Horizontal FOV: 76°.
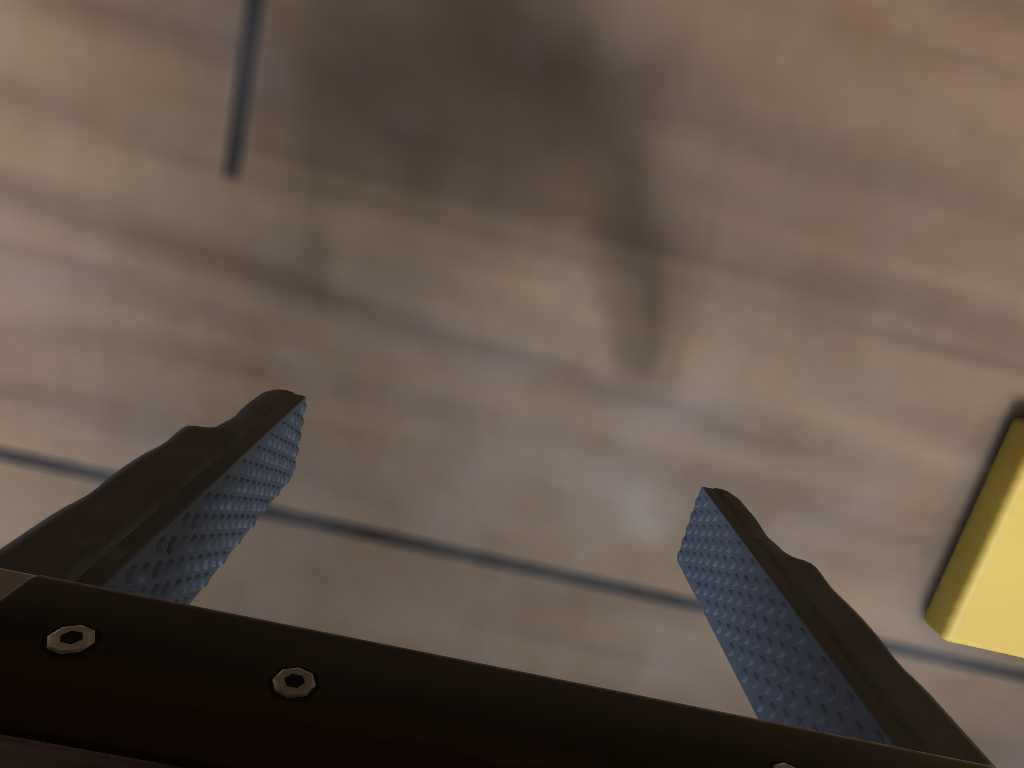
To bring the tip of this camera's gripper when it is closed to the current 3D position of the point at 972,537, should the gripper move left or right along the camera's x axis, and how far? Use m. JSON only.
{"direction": "right", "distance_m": 0.180}

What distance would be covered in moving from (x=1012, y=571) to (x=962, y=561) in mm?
16

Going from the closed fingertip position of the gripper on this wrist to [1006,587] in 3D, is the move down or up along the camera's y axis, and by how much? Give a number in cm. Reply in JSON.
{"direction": "down", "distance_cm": 5.0}

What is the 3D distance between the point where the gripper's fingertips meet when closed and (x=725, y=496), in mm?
62

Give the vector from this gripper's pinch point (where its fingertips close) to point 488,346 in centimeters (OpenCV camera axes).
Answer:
(-0.5, -4.1, 5.5)

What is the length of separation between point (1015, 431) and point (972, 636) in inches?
3.18

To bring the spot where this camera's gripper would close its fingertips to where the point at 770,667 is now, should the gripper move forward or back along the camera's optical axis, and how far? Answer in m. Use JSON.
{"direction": "back", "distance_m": 0.055}

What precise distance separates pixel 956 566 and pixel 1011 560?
0.058ft

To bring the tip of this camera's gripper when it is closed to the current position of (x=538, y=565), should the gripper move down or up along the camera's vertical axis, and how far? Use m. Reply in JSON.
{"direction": "down", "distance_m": 0.045}

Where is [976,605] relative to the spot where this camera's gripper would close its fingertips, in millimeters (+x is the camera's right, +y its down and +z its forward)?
(180, 57, 66)

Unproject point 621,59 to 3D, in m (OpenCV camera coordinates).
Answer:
(0.036, -0.106, 0.216)

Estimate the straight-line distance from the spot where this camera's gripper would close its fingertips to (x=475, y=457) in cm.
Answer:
6.6

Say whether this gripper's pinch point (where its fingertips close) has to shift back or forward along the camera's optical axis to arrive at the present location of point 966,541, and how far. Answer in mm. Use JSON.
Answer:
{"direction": "forward", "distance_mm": 70}

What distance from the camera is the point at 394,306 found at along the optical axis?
235 millimetres

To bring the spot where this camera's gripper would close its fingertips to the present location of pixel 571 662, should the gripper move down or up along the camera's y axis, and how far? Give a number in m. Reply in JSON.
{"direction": "down", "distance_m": 0.088}

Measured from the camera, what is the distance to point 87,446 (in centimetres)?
24.6

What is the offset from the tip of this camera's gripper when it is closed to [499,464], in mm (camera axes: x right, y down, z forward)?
(-1, 4, 66)

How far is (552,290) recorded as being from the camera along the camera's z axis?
23.4 cm

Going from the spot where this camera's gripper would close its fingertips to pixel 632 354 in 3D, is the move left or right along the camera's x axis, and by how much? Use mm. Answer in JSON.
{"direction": "right", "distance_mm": 48}

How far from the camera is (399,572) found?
260 millimetres
